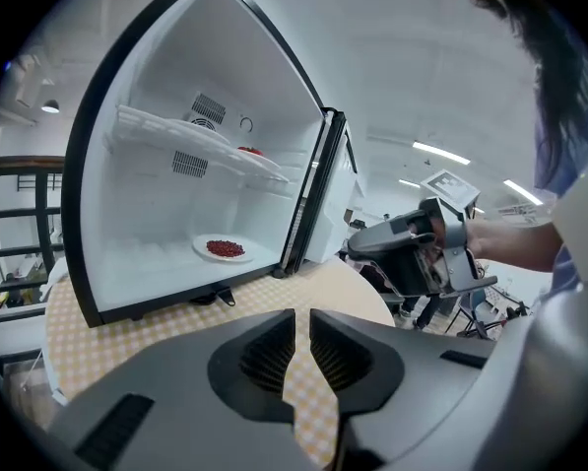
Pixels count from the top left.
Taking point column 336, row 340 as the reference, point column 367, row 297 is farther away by 36.6 cm.
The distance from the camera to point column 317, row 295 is 38.9 cm.
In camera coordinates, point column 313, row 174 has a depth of 36.9 cm.
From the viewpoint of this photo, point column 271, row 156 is 40.4 cm away.
